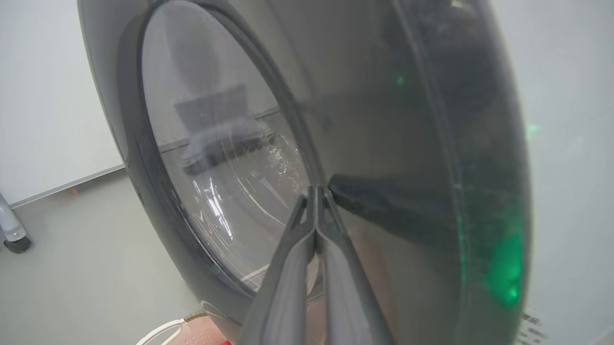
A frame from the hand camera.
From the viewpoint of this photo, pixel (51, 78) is 578 mm away.
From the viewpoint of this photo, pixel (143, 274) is 642 mm away.
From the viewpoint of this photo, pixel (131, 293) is 590 mm away.
